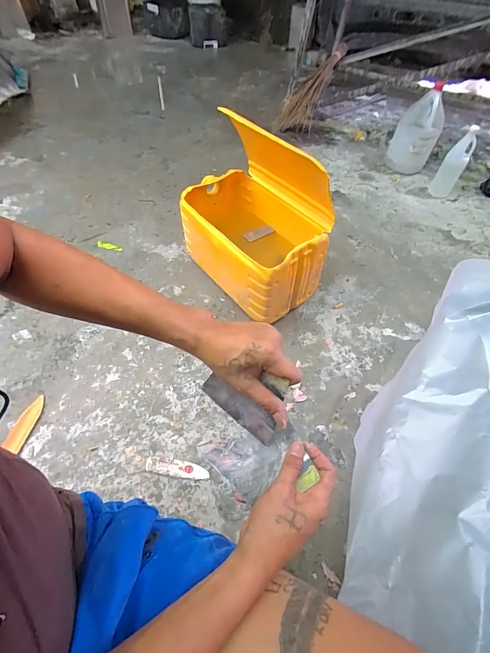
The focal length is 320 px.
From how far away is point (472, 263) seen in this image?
0.690 meters

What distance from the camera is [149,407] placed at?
0.773 meters

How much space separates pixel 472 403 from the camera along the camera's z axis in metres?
0.528

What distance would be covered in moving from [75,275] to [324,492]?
0.350m

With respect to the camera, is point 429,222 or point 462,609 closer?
point 462,609

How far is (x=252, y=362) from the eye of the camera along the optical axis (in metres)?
0.349

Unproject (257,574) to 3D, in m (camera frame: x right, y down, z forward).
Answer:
(0.012, 0.222, 0.290)

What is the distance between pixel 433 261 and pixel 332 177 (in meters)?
0.594

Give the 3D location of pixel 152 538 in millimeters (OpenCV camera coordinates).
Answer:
(-102, 234, 356)

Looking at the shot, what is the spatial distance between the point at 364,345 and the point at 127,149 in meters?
1.381

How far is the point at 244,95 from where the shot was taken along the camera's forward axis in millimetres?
2008

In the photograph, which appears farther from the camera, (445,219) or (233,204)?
(445,219)

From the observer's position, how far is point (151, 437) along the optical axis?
734 millimetres

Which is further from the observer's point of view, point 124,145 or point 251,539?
point 124,145

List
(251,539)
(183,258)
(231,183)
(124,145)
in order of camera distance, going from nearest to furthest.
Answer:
(251,539) < (231,183) < (183,258) < (124,145)

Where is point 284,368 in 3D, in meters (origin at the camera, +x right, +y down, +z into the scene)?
(0.043, 0.045, 0.347)

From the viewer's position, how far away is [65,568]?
29.5 centimetres

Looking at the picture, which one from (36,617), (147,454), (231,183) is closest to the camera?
(36,617)

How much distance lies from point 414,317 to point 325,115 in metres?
1.341

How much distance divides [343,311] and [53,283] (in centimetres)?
80.7

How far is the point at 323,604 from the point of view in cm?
30.0

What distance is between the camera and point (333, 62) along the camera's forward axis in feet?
5.602

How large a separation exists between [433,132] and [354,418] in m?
1.245
